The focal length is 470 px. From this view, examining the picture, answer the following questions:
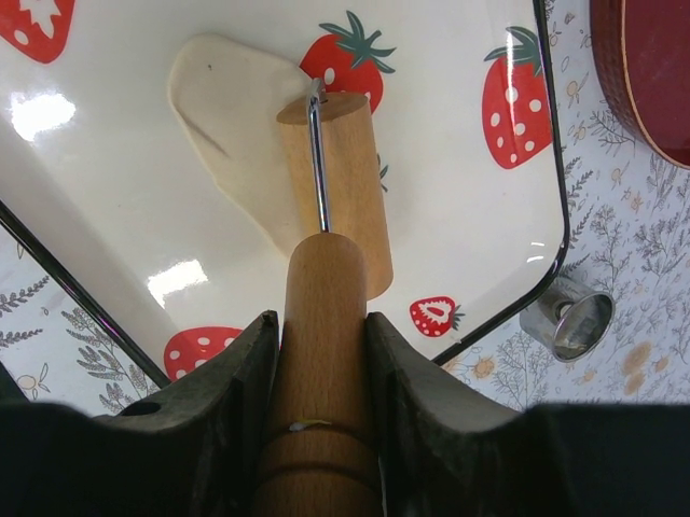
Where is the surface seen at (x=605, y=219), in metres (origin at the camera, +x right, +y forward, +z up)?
(0.197, 0.362, 0.030)

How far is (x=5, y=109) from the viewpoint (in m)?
0.169

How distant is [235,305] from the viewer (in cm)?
24.9

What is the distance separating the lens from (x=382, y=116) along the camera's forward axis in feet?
0.787

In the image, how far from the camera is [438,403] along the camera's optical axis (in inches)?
3.03

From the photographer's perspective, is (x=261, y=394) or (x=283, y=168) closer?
(x=261, y=394)

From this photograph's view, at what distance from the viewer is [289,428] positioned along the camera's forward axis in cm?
10.3

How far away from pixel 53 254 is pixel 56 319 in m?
0.035

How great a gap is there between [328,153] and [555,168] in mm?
186

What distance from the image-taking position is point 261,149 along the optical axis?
0.217 m

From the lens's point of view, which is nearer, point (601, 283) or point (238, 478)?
point (238, 478)

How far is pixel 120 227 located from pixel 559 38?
259mm

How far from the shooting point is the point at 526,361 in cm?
39.8

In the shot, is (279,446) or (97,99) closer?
(279,446)

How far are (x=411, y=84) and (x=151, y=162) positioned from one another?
133mm

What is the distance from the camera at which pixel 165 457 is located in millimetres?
50

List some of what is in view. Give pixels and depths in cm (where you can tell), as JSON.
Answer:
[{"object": "metal ring cutter", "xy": [571, 318]}, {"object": "dough", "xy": [226, 108], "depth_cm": 20.4}, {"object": "wooden roller", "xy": [340, 183], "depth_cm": 19.9}]

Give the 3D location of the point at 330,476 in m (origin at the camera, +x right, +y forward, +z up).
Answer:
(-0.003, 0.093, -0.044)
